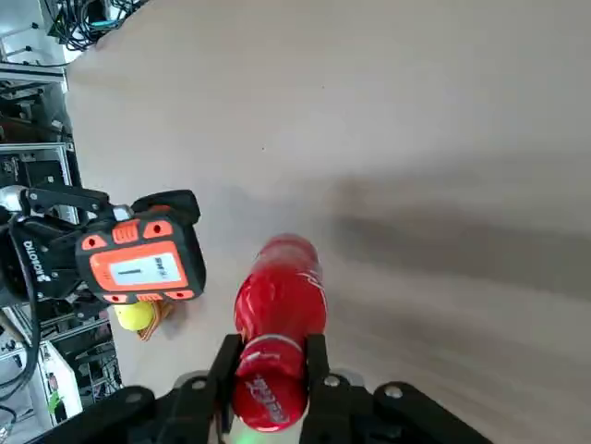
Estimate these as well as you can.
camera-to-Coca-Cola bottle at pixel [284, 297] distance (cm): 17
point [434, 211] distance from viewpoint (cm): 37
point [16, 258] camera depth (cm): 31
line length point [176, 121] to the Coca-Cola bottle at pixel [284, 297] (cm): 61
